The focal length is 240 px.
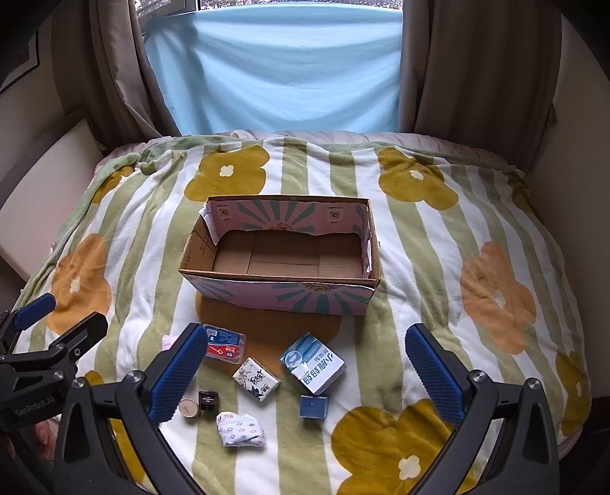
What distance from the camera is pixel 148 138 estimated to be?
75.7cm

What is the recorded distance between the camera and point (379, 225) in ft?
1.694

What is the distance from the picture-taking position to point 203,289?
39.2 centimetres

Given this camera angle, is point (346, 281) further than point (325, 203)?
No

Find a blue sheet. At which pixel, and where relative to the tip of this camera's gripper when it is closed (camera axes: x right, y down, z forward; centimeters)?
(282, 72), offset (-9.5, -82.3, 61.9)

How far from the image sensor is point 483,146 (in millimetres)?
746

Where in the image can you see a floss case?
[226,345]

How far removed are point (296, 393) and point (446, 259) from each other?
40.3 cm

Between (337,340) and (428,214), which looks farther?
(428,214)

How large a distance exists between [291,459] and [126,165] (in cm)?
93.0

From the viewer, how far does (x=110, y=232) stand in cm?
46.0

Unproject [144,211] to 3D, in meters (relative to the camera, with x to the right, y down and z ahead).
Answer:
(-0.441, -0.132, 0.524)

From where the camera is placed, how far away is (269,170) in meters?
0.622

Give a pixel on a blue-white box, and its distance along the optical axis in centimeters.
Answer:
[313,362], 33.0 centimeters

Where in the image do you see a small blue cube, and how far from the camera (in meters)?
[313, 406], 0.298 meters

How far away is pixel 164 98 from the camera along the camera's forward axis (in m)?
0.728

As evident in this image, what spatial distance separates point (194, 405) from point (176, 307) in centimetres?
20.2

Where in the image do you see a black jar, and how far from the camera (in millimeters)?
(208, 401), 306 millimeters

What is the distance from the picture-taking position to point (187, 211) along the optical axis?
0.534 meters

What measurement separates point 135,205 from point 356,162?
0.660 metres

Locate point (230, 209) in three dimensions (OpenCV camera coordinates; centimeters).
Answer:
(-15.3, -10.3, 45.8)

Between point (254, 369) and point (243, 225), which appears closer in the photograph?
point (254, 369)

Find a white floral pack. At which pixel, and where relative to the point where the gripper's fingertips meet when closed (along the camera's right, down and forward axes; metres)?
(240, 429), offset (-0.098, 0.220, 0.147)
